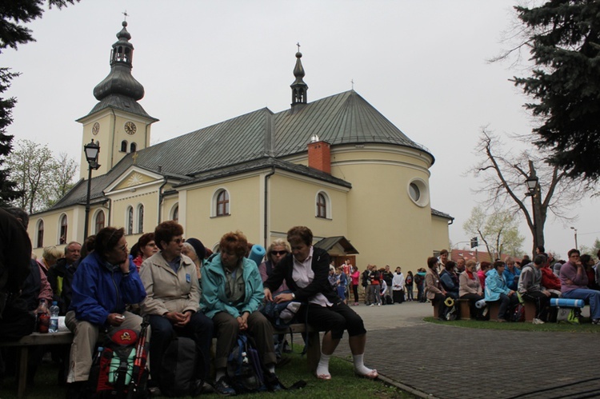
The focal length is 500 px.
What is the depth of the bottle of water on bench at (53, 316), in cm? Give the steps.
Edges: (54, 301), (53, 332)
True size ~ 34.7 cm
Size in the image = sqrt((54 - 53)**2 + (332 - 301)**2) = 31 px
Depth = focal length * true size / size in the image = 500 * 34.7 / 31 = 559.7 cm
